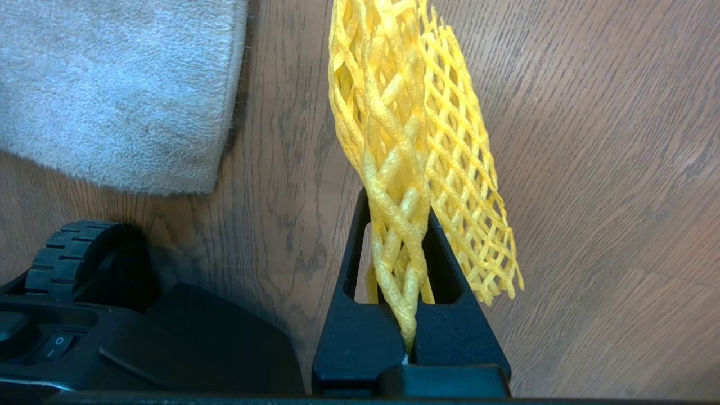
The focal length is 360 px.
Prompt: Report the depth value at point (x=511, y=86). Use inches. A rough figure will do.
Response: around 15 in

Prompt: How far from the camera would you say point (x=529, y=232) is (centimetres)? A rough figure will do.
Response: around 45 cm

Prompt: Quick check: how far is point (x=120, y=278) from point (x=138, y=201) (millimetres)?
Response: around 99 mm

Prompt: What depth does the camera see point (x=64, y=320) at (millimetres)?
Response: around 342 mm

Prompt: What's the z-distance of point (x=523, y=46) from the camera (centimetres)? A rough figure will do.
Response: around 35 cm

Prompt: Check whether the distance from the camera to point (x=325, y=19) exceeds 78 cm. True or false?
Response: false

